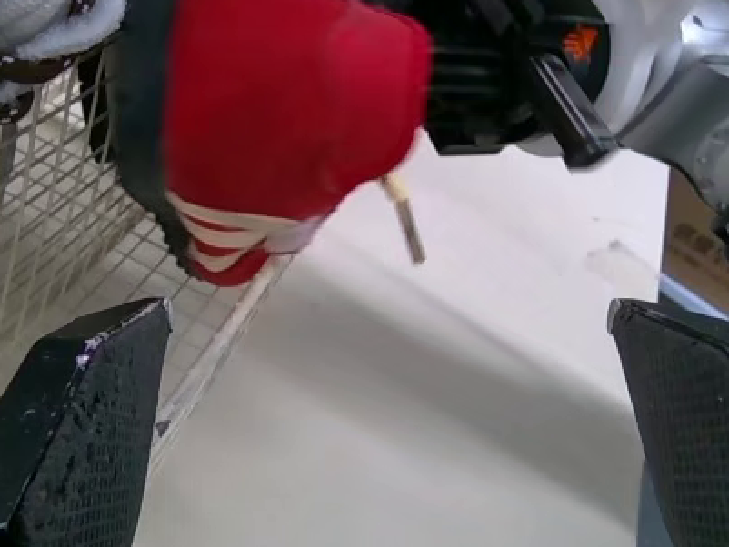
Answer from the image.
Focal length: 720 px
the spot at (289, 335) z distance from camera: 33.1 cm.
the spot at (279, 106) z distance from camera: 14.6 cm.
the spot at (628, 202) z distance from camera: 58.7 cm.
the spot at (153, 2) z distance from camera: 15.0 cm.
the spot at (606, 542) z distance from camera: 32.0 cm.
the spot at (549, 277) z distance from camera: 45.8 cm.
